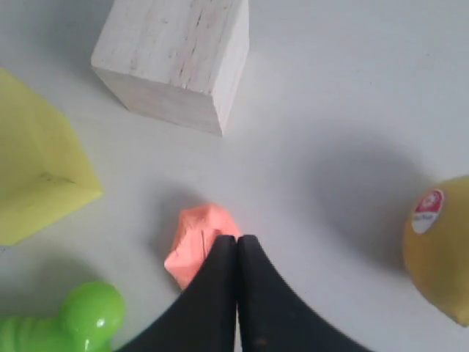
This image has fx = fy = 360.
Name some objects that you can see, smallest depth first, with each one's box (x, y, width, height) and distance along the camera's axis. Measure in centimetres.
1. yellow fruit: [404, 177, 65, 149]; 15.4 cm
2. yellow block: [0, 67, 102, 179]; 16.1 cm
3. white wooden block: [92, 0, 157, 134]; 16.5 cm
4. green plastic toy: [0, 282, 125, 70]; 17.2 cm
5. pink faceted object: [164, 203, 77, 86]; 18.6 cm

